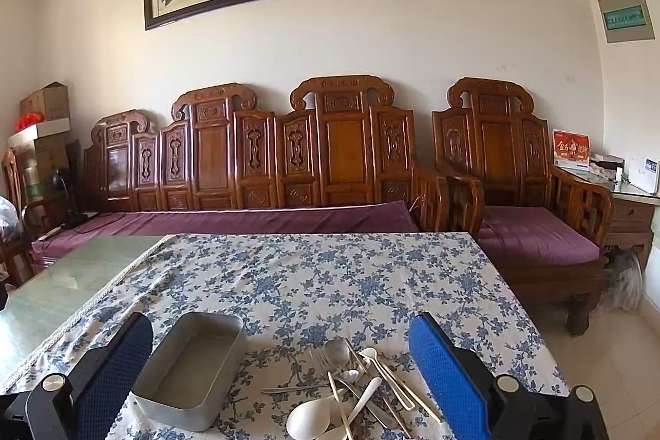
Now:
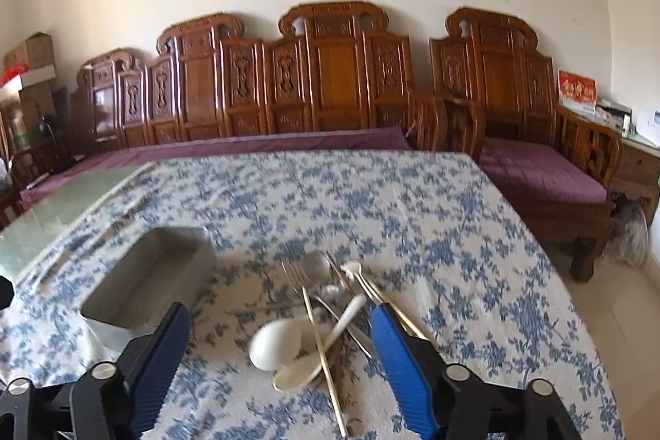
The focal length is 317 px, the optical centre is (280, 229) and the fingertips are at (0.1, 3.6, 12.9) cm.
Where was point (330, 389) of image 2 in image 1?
out of view
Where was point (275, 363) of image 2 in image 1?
[309, 435]
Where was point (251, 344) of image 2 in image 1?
[288, 420]
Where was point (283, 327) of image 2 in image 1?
[314, 406]
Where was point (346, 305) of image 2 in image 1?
[365, 386]
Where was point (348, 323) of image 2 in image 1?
[367, 401]
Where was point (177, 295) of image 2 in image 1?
[220, 379]
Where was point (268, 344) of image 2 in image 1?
[303, 420]
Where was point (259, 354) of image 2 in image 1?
[295, 428]
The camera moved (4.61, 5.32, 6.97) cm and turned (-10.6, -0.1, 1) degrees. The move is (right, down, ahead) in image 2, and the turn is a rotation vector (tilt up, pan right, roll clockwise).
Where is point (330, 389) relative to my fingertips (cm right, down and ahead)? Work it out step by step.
Same point in image 1: out of view, so can't triangulate
Depth by eye ~ 27.3 cm
Right of the camera ~ 4.8 cm
Down from the camera ~ 15.3 cm
From the fingertips = (right, down, depth) - fingertips = (4.8, 15.3, 27.3) - (0.1, 3.6, 12.9) = (4.7, 11.7, 14.4) cm
Between the fingers? no
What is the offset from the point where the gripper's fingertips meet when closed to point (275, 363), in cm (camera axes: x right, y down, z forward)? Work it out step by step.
Same point in image 1: (309, 435)
Lens distortion: too large to triangulate
Depth by eye ~ 30.0 cm
Right of the camera ~ -0.5 cm
Down from the camera ~ 13.6 cm
From the fingertips = (right, down, depth) - fingertips = (-0.5, 13.6, 30.0) - (0.1, 3.6, 12.9) = (-0.6, 10.0, 17.1) cm
Between the fingers? no
